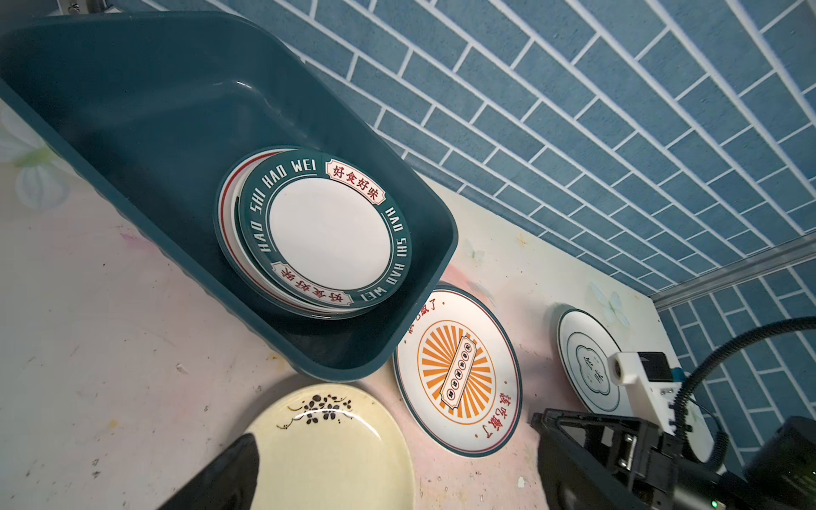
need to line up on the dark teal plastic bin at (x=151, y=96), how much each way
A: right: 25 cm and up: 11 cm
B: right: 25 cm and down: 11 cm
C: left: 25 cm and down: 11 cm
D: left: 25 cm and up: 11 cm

D: left: 25 cm and up: 11 cm

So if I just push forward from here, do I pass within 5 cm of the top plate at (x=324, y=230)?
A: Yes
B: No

B: No

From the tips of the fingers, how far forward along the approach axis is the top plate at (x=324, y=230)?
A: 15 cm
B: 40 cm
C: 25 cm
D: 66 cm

C: 25 cm

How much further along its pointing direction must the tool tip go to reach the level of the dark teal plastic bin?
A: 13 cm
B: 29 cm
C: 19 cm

B: 29 cm

